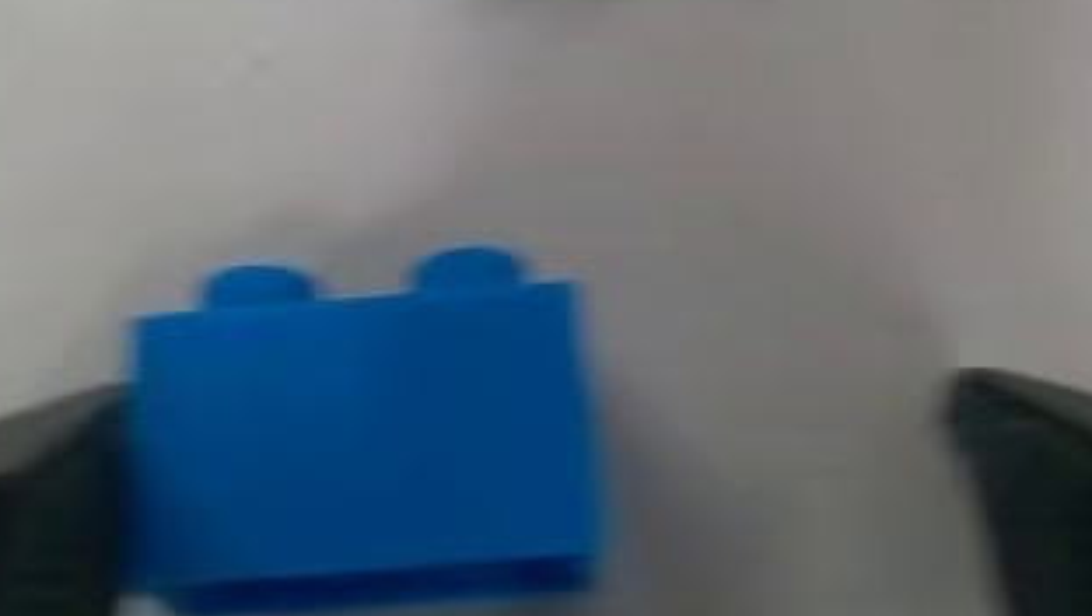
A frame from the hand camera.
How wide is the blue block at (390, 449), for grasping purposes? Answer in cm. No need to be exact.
roughly 3 centimeters

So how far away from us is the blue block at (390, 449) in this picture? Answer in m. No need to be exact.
I'd say 0.09 meters.

